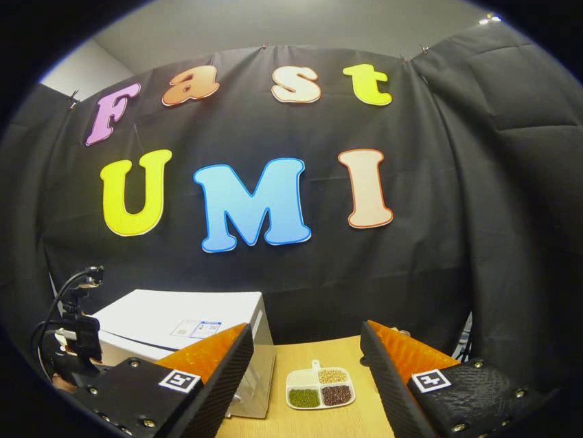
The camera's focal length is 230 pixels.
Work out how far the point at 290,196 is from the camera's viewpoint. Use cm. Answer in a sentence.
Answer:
The camera is 68 centimeters from the point at 290,196.
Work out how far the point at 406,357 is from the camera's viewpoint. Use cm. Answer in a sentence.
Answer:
The camera is 8 centimeters from the point at 406,357.
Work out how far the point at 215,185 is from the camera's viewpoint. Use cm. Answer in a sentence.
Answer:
The camera is 67 centimeters from the point at 215,185.
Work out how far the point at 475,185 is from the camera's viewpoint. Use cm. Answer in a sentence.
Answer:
The camera is 50 centimeters from the point at 475,185.
